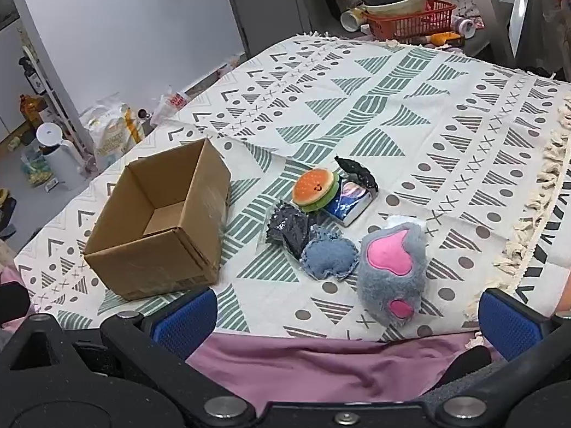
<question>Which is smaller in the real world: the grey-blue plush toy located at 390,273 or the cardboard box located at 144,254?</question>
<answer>the grey-blue plush toy</answer>
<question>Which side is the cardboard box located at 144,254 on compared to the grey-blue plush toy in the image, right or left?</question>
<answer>left</answer>
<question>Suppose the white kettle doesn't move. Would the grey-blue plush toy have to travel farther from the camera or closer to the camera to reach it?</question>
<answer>farther</answer>
